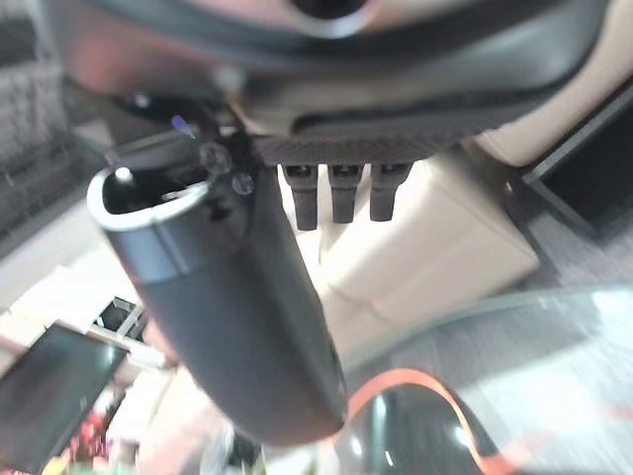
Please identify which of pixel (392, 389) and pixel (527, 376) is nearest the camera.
pixel (527, 376)
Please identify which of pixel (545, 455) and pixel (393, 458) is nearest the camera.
pixel (545, 455)
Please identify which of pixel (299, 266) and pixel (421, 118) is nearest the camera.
pixel (421, 118)
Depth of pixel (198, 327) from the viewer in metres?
0.07
